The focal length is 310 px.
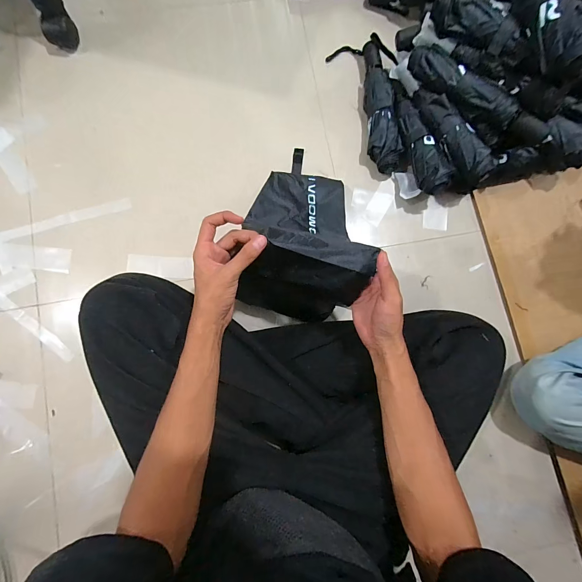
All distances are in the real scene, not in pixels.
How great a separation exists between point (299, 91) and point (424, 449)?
687 mm

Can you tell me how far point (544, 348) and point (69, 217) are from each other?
0.951 meters

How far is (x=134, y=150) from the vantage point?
0.619 metres

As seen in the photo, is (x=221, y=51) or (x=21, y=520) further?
(x=221, y=51)

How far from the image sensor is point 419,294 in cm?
60.8

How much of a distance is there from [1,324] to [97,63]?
548 mm

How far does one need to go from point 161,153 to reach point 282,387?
52.7 cm

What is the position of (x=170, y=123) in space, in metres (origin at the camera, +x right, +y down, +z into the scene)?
(-0.252, -0.349, 0.638)

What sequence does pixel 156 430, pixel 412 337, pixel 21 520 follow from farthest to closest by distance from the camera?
pixel 21 520 > pixel 412 337 > pixel 156 430

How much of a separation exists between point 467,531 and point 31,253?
2.607 ft

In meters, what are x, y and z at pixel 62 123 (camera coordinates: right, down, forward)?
(-0.449, -0.329, 0.600)

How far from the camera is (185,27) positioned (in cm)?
64.4

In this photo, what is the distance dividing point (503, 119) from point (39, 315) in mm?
898

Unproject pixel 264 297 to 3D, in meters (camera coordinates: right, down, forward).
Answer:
(-0.048, 0.011, 0.554)

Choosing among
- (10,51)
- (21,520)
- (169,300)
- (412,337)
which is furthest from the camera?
(10,51)

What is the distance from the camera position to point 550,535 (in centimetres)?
56.4

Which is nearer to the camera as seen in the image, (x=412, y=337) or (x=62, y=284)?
(x=412, y=337)

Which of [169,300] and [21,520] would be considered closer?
[169,300]

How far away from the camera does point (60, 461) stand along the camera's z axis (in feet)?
1.764

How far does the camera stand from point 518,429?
57.9 cm

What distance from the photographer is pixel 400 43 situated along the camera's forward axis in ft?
1.908

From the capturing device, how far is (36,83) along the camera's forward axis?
1.977 ft

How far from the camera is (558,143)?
0.563 m
